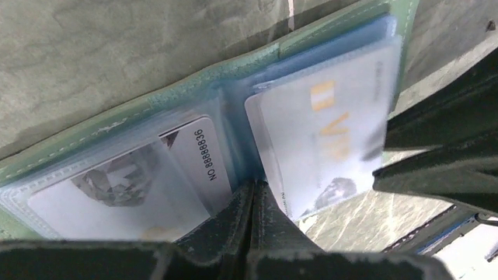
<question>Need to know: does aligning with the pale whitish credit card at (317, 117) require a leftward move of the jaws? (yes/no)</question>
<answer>No</answer>
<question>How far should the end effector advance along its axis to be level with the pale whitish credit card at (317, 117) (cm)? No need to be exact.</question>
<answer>1</answer>
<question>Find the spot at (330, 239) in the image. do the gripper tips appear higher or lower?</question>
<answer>Higher</answer>
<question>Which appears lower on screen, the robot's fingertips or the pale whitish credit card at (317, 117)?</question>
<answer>The robot's fingertips</answer>
